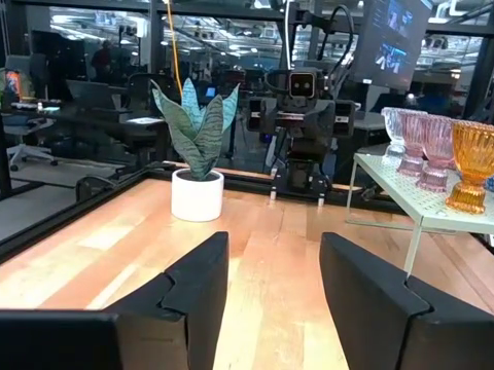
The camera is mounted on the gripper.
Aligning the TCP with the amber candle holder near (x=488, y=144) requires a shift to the right.
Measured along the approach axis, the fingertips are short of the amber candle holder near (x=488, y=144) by 231 mm.
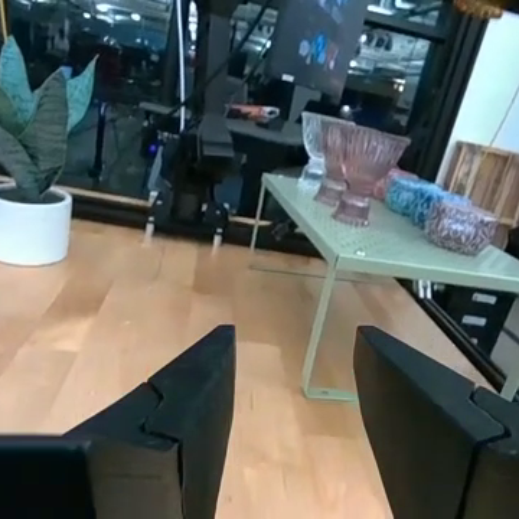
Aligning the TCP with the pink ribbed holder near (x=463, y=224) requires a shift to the right.
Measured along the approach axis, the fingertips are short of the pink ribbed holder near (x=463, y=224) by 320 mm.
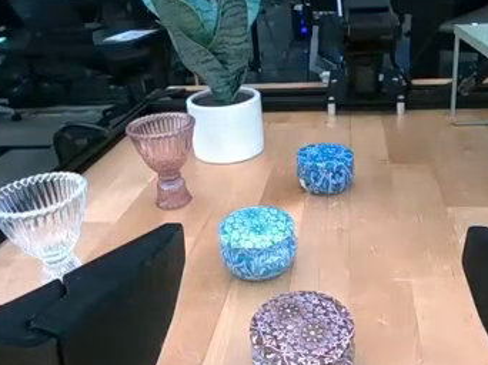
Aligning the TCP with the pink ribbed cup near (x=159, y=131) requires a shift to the left.
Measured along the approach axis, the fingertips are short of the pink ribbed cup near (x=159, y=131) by 373 mm.
